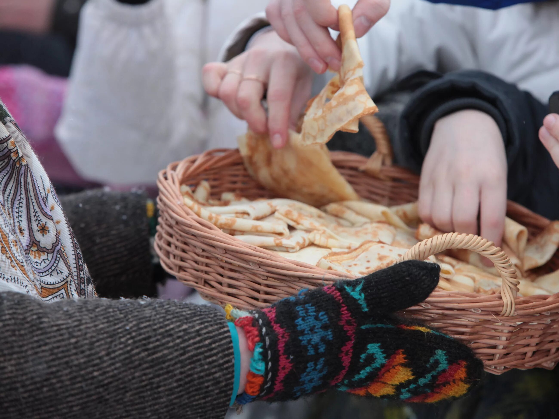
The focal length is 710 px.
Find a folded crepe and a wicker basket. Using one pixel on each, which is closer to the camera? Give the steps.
Folded crepe: at (339, 92), depth ≈ 76.5 cm
Wicker basket: at (442, 311), depth ≈ 68.8 cm
Depths: 68.8 < 76.5
Answer: wicker basket
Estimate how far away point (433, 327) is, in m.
0.70
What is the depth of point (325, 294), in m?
0.68
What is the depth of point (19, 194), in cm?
68.7
